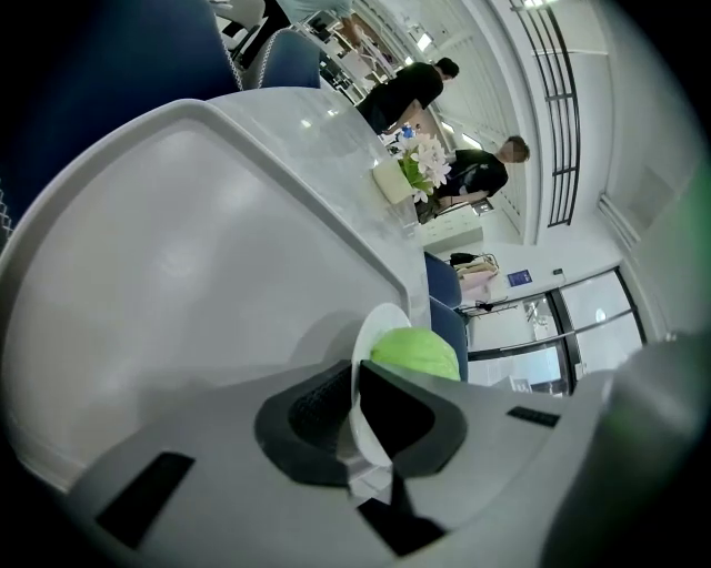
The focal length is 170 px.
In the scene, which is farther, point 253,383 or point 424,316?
point 424,316

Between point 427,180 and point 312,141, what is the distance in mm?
307

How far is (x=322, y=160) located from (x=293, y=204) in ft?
0.520

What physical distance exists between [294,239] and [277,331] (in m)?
0.085

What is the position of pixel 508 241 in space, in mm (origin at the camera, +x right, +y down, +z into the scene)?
(3414, -897, 2888)

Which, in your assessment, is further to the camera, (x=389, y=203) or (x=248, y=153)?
(x=389, y=203)

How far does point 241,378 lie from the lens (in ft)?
0.295

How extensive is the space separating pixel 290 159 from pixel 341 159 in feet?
0.519

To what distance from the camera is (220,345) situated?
0.283 ft

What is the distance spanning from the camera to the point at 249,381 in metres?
0.093

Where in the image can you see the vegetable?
(418, 352)

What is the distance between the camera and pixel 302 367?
4.95 inches

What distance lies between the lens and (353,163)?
34.6cm

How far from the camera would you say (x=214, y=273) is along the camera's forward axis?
93mm

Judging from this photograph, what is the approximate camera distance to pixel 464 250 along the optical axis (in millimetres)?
3477

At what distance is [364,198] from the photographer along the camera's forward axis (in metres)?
0.335

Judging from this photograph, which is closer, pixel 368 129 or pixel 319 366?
pixel 319 366

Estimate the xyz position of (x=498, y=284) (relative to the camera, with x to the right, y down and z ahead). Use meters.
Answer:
(2.842, 0.056, 2.709)
